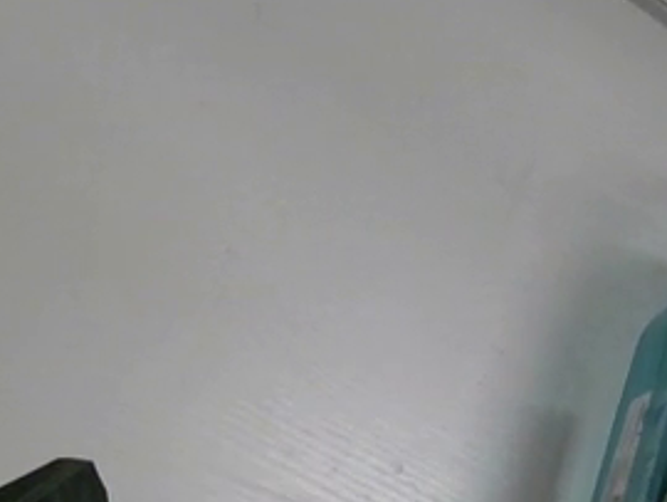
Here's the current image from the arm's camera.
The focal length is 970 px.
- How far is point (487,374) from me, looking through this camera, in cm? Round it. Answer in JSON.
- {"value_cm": 50}
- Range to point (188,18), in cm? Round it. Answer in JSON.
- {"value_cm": 51}
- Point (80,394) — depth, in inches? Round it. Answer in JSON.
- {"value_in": 17}
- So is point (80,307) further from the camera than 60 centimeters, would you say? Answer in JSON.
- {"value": false}
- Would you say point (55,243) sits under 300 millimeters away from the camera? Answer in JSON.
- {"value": false}
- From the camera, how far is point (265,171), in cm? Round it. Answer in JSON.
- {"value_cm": 49}
